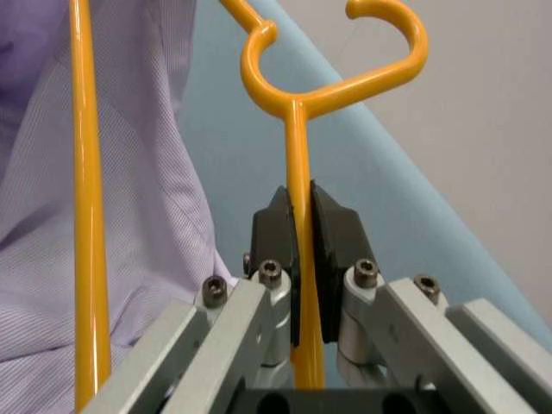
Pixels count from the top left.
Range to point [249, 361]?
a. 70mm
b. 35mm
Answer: a
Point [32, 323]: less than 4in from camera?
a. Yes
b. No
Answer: b
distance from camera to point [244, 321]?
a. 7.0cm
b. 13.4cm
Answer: a
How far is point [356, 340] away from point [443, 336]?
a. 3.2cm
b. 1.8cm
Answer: a
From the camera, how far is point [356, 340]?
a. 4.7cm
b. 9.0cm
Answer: b
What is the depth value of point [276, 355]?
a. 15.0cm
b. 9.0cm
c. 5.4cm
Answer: b
